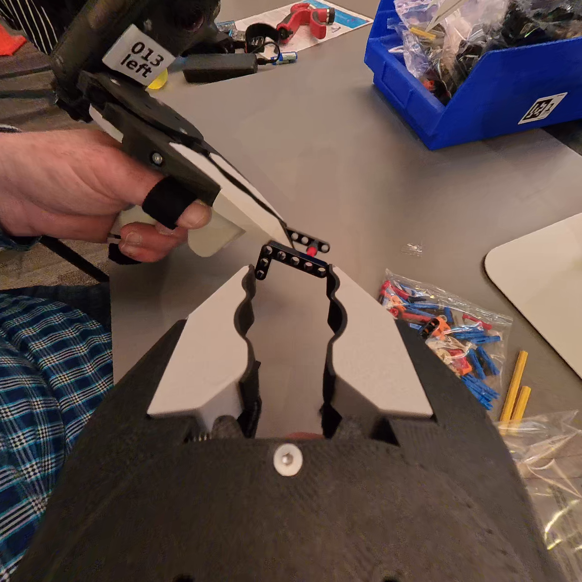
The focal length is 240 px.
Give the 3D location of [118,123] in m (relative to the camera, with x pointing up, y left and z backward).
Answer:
(0.094, 0.096, -0.137)

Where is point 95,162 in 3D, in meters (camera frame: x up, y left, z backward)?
(0.077, 0.118, -0.147)

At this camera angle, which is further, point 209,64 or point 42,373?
point 209,64

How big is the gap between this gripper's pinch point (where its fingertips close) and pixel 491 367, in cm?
18.0

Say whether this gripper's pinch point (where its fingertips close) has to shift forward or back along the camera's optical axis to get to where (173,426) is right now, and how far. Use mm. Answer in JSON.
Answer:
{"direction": "back", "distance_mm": 94}

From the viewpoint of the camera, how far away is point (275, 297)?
233mm

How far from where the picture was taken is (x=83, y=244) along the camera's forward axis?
115.6cm

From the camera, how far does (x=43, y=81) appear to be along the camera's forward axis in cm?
185.9

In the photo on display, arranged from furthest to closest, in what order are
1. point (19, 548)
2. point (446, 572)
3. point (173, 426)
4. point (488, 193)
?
point (488, 193)
point (19, 548)
point (173, 426)
point (446, 572)

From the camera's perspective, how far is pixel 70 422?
19.0 cm

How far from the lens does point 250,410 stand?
0.615 ft

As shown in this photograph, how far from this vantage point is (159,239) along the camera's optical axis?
0.628ft

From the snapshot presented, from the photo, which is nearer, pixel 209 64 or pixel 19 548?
pixel 19 548

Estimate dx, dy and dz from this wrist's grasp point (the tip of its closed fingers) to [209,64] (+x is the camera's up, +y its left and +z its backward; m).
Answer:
(0.389, 0.147, -0.282)

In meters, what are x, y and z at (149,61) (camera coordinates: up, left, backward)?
(0.153, 0.094, -0.163)

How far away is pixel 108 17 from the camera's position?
0.14m

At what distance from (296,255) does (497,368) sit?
188mm

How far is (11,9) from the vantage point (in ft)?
4.06

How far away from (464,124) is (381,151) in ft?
0.31

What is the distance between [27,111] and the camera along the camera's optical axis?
1.68 meters

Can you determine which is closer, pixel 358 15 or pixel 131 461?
pixel 131 461

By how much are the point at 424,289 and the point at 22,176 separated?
0.31 metres

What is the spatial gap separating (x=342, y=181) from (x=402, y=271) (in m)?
0.14

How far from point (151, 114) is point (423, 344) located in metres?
0.19

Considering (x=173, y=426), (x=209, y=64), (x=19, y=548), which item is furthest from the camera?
(x=209, y=64)

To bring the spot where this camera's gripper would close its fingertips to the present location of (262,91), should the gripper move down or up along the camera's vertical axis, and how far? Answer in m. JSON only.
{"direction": "up", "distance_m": 0.312}
